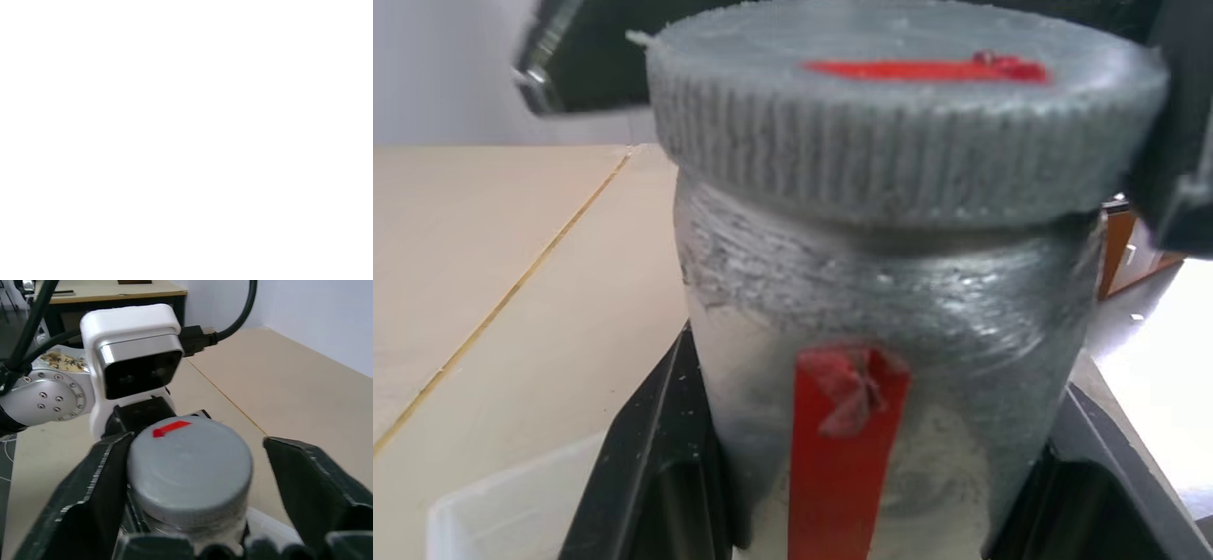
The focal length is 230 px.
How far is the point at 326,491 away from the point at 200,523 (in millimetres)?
37

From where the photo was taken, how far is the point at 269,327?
835mm

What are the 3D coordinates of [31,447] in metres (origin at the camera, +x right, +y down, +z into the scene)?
(-0.239, 0.044, 0.365)

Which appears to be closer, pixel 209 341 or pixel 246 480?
pixel 246 480

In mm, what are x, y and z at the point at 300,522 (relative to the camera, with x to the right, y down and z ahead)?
(39, 34, 74)

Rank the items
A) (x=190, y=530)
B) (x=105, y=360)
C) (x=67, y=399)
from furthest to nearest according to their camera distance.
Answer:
(x=67, y=399) → (x=105, y=360) → (x=190, y=530)

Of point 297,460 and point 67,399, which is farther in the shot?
point 67,399

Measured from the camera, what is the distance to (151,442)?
0.092m

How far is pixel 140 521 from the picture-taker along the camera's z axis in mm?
88

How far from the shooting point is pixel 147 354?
0.354 ft

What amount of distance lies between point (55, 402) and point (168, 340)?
129 millimetres

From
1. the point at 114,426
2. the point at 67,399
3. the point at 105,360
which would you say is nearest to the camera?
the point at 105,360

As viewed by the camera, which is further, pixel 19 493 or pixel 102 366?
pixel 19 493

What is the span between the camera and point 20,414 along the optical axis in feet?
0.638

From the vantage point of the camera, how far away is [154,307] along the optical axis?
0.116 metres

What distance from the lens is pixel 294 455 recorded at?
7.7cm

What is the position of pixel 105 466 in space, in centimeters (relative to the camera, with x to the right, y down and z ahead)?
(-2.2, 1.4, 6.7)

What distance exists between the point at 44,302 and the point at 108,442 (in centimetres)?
9.3

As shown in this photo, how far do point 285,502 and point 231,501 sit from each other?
0.023m

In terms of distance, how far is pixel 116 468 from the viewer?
0.074 m

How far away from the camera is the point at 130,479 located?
0.271 ft

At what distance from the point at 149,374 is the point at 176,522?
0.259 ft
